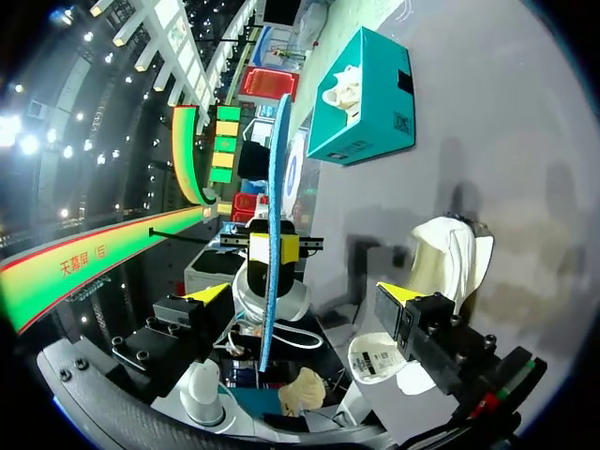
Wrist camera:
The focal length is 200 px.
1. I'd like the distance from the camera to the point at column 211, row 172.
About 7.09 metres from the camera.
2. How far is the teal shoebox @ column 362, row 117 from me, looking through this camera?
Close to 0.31 metres.
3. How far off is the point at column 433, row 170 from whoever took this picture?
It's roughly 0.30 metres from the lens.
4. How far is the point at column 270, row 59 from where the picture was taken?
The point at column 270, row 59 sits about 5.80 metres away.
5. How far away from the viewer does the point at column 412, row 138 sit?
Close to 0.34 metres.
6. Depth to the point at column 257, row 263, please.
Estimated at 0.26 metres.
